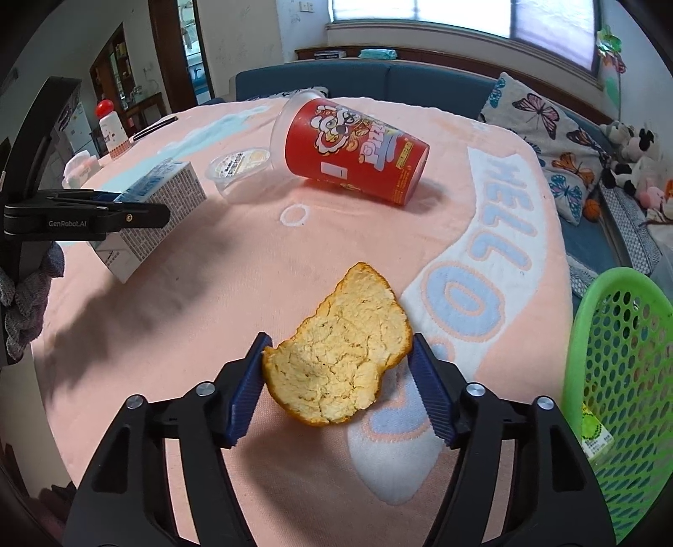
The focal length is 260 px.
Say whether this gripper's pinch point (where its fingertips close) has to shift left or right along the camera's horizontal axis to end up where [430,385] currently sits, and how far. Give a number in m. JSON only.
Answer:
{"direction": "right", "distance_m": 0.033}

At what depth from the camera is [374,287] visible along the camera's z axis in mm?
131

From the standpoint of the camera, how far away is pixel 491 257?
0.549 ft

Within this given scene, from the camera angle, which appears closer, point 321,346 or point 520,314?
point 321,346

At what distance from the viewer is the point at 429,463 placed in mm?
91

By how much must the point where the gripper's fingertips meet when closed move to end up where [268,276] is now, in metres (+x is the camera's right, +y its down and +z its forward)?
(-0.048, -0.033, 0.038)

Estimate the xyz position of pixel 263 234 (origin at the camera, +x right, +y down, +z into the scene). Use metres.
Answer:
(-0.058, -0.028, 0.194)

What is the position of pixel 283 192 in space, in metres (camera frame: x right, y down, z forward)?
(-0.051, -0.074, 0.230)

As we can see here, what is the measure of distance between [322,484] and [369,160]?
198 mm

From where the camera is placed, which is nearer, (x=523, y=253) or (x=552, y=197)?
(x=523, y=253)

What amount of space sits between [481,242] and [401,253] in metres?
0.068

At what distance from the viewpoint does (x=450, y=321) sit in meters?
0.139

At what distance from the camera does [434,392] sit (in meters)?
0.082

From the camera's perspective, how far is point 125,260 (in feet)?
0.466

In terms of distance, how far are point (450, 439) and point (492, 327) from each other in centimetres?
9.3

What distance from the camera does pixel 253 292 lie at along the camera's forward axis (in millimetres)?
159

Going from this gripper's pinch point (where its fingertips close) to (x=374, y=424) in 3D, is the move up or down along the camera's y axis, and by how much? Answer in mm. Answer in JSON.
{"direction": "down", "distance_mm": 36}

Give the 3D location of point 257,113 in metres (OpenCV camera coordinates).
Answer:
(-0.167, -0.322, 0.439)

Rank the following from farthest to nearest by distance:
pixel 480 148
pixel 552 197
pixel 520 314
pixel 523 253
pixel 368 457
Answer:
pixel 480 148 → pixel 552 197 → pixel 523 253 → pixel 520 314 → pixel 368 457

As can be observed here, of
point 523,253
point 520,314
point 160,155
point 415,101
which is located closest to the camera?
point 520,314

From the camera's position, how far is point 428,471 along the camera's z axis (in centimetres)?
8.8

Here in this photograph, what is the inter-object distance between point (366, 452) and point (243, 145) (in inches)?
14.93

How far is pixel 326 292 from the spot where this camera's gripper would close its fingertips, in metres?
0.037

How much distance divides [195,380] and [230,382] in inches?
2.50

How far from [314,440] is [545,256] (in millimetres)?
213

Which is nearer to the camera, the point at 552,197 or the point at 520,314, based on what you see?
the point at 520,314

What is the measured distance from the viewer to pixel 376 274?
136mm
